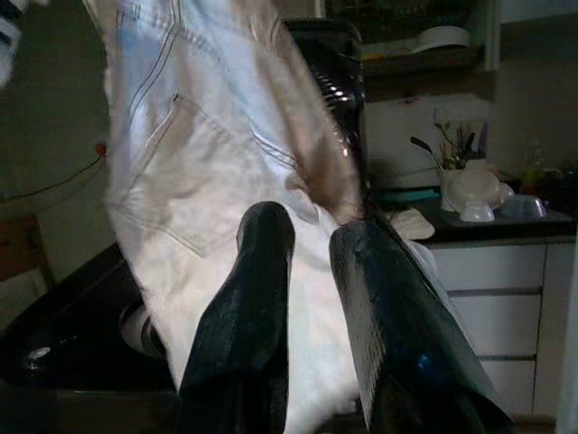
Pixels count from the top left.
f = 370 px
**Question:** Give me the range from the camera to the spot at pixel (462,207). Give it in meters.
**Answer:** 1.02 m

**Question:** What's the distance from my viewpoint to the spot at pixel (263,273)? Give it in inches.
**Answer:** 3 in

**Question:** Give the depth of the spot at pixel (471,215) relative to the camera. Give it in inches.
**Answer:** 39 in

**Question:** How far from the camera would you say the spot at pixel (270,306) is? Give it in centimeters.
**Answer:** 6 cm

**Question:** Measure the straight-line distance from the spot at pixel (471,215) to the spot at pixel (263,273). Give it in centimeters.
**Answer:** 106 cm

